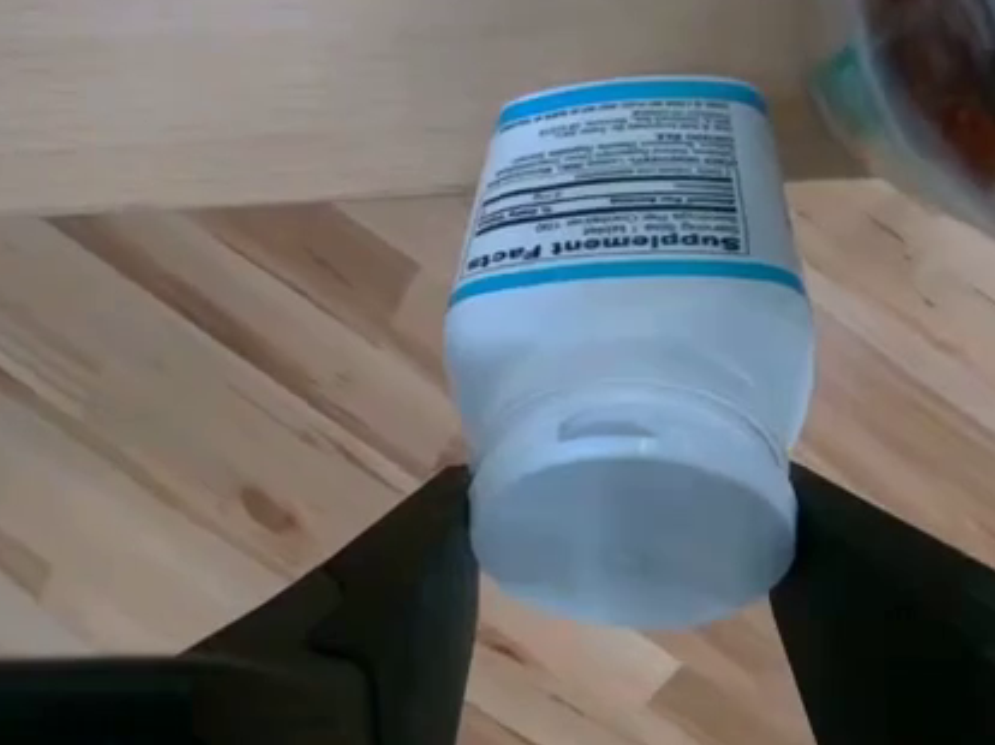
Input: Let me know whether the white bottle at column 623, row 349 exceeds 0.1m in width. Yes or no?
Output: no
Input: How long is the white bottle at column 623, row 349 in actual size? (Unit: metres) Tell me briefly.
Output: 0.072m or so.
